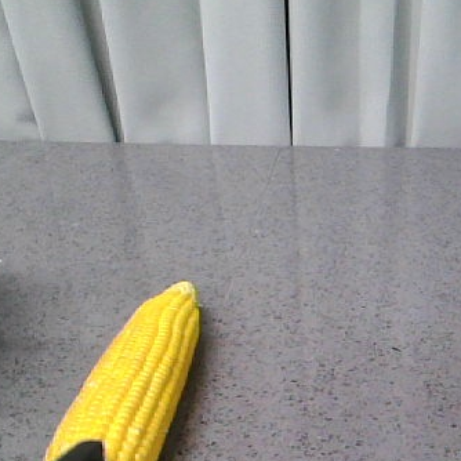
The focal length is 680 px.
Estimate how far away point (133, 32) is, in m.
0.703
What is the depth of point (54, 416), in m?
0.395
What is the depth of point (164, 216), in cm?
61.1
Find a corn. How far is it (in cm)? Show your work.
Location: (123, 409)
Opposite edges: (97, 365), (176, 401)
Apparent size = √((176 - 97)² + (401 - 365)²) = 87 px
True size ≈ 4.6 cm
Distance from the camera = focal length · true size / apparent size = 680 · 4.6 / 87 = 36.0 cm
